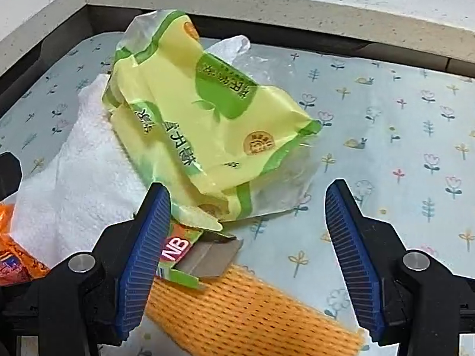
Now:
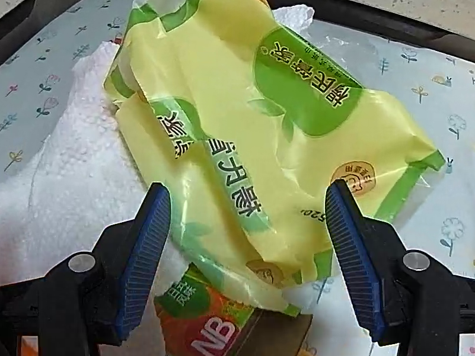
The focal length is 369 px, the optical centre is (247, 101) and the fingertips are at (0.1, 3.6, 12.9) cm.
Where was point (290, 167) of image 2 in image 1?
[218, 138]
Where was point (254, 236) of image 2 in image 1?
[193, 177]
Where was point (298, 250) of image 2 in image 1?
[223, 186]
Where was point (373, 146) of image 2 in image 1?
[269, 120]
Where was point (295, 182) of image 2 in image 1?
[222, 147]
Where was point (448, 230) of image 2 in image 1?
[358, 189]
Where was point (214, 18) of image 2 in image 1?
[169, 52]
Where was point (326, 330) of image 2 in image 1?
[250, 246]
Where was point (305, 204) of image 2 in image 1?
[228, 160]
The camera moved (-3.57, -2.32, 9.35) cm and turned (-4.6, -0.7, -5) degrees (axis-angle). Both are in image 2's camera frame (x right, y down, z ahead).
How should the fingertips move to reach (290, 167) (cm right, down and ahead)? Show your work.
In image 1: (218, 138)
Lens distortion: small
With the camera's turn undone = (218, 138) rotated by (4.6, 0.7, 5) degrees = (221, 106)
Disparity in x = 221 - 290 = -69 px
Pixels from centre = 221 - 247 = -26 px
Depth = (focal length × move right - pixels from centre × move ahead) / disparity = (369 × (-3.57) - (-26) × 9.35) / (-69) = (-1317.33 - (-243.1)) / (-69) = -1074.23 / (-69) = 15.6 cm
Right of the camera = (x - centre x) × depth / focal length = (290 - 247) × 15.6 / 369 = 1.8 cm
Down from the camera = (y - centre y) × depth / focal length = (167 - 101) × 15.6 / 369 = 2.8 cm
From the fingertips = (right, down, depth) - fingertips = (1.8, 2.8, 15.6) - (0.1, 3.6, 12.9) = (1.7, -0.8, 2.7) cm
Between the fingers? no
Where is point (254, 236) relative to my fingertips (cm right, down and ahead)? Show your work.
In image 1: (193, 177)
Lens distortion: small
With the camera's turn undone = (193, 177) rotated by (4.6, 0.7, 5) degrees = (193, 142)
Disparity in y = 142 - 236 = -94 px
Pixels from centre = 142 - 101 = 41 px
Depth = (focal length × move down - pixels from centre × move ahead) / disparity = (369 × (-2.32) - 41 × 9.35) / (-94) = (-856.08 - 383.35) / (-94) = -1239.43 / (-94) = 13.2 cm
Right of the camera ≈ 0.3 cm
Down from the camera ≈ 5.1 cm
From the fingertips = (right, down, depth) - fingertips = (0.3, 5.1, 13.2) - (0.1, 3.6, 12.9) = (0.2, 1.5, 0.3) cm
Between the fingers? maybe
